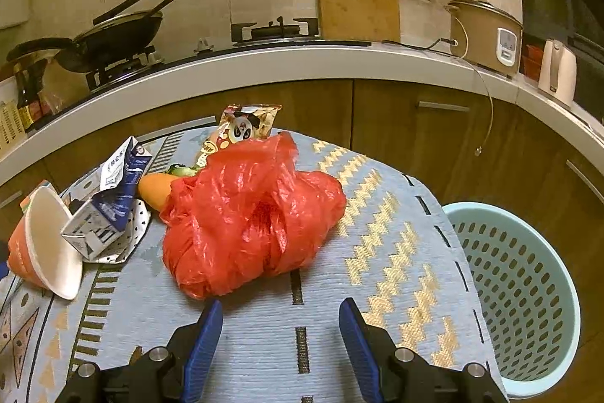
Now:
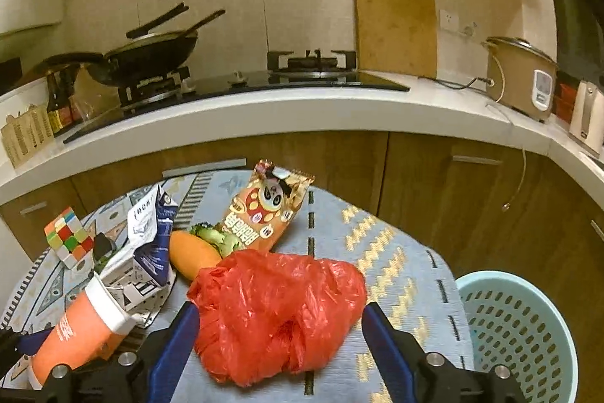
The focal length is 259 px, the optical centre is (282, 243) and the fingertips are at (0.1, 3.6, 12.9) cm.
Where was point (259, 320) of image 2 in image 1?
[234, 204]
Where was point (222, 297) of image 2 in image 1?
[194, 197]
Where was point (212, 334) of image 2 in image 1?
[186, 241]
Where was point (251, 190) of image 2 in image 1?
[221, 131]
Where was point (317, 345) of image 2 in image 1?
[299, 227]
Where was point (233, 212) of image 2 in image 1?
[204, 153]
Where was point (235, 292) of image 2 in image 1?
[208, 187]
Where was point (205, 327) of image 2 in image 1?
[178, 236]
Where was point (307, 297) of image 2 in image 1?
[281, 174]
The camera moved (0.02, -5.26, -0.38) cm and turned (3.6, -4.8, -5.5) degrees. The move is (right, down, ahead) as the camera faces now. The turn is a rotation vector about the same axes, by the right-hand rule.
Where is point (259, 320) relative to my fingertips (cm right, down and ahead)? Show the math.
In image 1: (234, 204)
Lens distortion: small
Without the rotation = (234, 204) rotated by (-3.6, 4.8, 5.5) degrees = (260, 218)
Parallax in y = 218 - 320 = -102 px
Pixels from centre = 218 - 243 = -25 px
Depth = (focal length * move down - pixels from centre * move ahead) / parallax = (259 * (-5.26) - (-25) * (-0.38)) / (-102) = (-1362.34 - 9.5) / (-102) = -1371.84 / (-102) = 13.4 cm
Right of the camera ≈ -1.2 cm
Down from the camera ≈ 4.2 cm
Offset = (right, down, depth) - fingertips = (-1.2, 4.2, 13.4) - (0.1, 3.6, 12.9) = (-1.3, 0.6, 0.5) cm
Between the fingers? yes
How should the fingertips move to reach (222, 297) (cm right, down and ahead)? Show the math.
In image 1: (194, 197)
Lens distortion: small
Without the rotation = (194, 197) rotated by (-3.6, 4.8, 5.5) degrees = (222, 208)
Parallax in y = 208 - 297 = -89 px
Pixels from centre = 208 - 243 = -35 px
Depth = (focal length * move down - pixels from centre * move ahead) / parallax = (259 * (-5.26) - (-35) * (-0.38)) / (-89) = (-1362.34 - 13.3) / (-89) = -1375.64 / (-89) = 15.5 cm
Right of the camera ≈ -3.7 cm
Down from the camera ≈ 3.3 cm
Offset = (right, down, depth) - fingertips = (-3.7, 3.3, 15.5) - (0.1, 3.6, 12.9) = (-3.8, -0.3, 2.6) cm
Between the fingers? no
